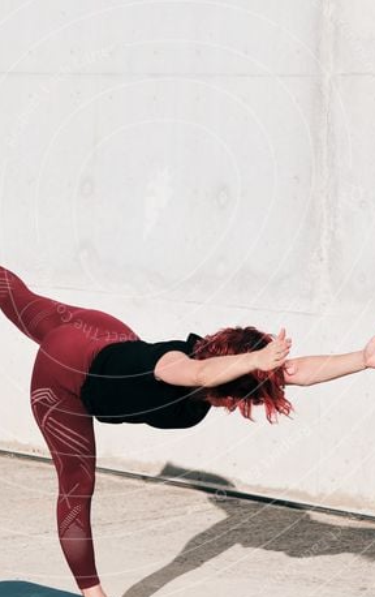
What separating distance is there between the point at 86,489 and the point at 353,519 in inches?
119

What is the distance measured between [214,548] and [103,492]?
5.12 feet

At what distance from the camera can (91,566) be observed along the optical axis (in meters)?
7.99

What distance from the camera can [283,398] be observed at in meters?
7.49

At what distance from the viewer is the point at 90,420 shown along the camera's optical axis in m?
8.06

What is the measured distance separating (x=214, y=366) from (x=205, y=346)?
396 mm

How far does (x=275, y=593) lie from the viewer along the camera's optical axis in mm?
9055

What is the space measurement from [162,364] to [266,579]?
8.01 ft

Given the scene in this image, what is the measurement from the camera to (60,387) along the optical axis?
315 inches

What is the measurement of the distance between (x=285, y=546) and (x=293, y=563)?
14.5 inches

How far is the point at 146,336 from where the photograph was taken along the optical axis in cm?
1166

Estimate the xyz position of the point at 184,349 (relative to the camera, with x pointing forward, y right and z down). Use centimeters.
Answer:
(743, -1, 21)

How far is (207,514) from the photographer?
35.4ft

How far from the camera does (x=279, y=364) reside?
264 inches

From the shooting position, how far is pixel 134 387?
7.47 metres

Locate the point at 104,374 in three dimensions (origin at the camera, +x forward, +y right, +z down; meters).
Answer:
(7.72, -0.36, 0.33)

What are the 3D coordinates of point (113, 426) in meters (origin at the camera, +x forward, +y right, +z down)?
(11.93, -0.49, 0.85)

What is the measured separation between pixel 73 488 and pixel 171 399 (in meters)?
0.89
